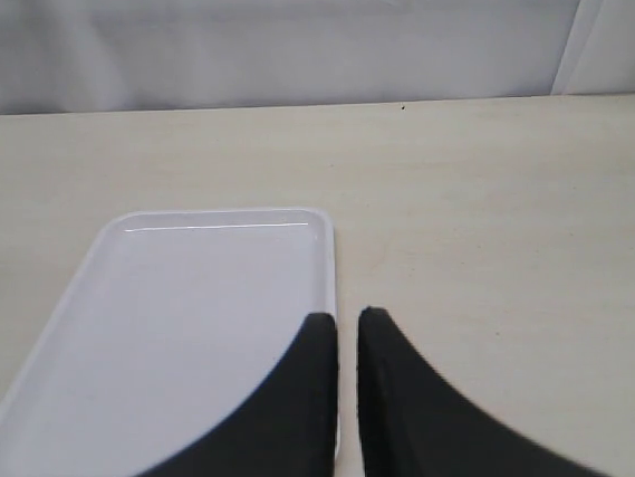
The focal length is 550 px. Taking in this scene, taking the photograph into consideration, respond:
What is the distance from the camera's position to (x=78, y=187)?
542 millimetres

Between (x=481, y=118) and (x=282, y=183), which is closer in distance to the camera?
(x=282, y=183)

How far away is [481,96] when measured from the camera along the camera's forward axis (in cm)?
69.0

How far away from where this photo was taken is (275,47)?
652 millimetres

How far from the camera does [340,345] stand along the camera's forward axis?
1.214 feet

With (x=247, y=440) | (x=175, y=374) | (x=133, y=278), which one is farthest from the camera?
(x=133, y=278)

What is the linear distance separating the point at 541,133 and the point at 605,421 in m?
0.377

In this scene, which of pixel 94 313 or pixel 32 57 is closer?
pixel 94 313

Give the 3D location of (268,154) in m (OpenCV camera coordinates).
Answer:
(-0.053, -0.090, 0.586)

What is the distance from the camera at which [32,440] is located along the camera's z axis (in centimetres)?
32.2

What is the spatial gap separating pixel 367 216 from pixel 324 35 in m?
0.269

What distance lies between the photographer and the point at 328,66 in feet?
2.184

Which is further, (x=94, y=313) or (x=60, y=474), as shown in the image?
(x=94, y=313)

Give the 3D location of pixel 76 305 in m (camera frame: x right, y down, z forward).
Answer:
(-0.175, 0.048, 0.407)

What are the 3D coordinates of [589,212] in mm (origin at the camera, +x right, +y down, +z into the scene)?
(239, -23, 483)

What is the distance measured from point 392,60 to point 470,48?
0.093 metres

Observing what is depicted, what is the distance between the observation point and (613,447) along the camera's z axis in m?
0.304

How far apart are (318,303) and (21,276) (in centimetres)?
23.4

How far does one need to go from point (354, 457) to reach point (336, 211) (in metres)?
0.236

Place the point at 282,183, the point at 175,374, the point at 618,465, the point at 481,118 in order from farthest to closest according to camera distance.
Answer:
the point at 481,118
the point at 282,183
the point at 175,374
the point at 618,465

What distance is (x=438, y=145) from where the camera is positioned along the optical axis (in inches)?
23.37

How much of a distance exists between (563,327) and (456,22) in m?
0.402

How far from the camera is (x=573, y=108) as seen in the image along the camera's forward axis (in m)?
0.663
